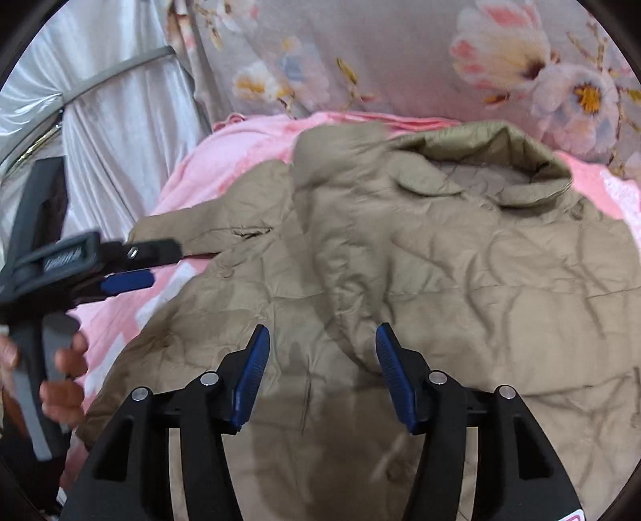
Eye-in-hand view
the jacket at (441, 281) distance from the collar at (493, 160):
223 mm
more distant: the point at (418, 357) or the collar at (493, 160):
the collar at (493, 160)
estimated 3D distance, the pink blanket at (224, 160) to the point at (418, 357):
533 mm
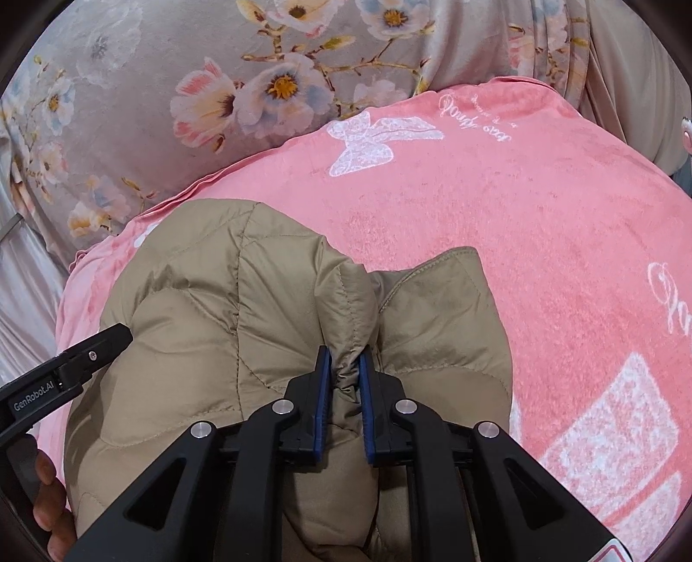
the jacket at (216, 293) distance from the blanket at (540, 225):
268 mm
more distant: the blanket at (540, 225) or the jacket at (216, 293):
the blanket
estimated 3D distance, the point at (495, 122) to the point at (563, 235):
347 mm
